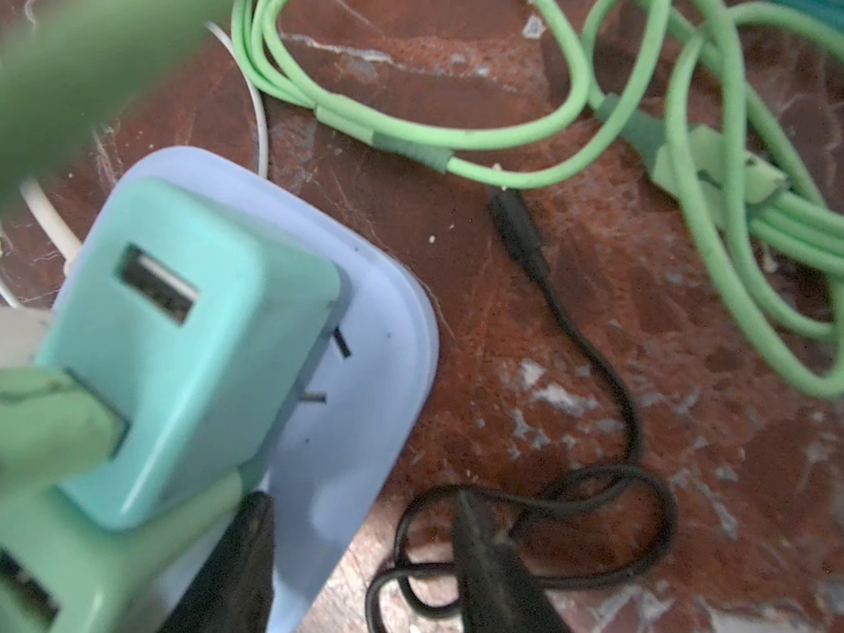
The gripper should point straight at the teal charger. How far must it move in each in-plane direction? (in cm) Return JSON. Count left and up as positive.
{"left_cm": 2.0, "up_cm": 5.8}
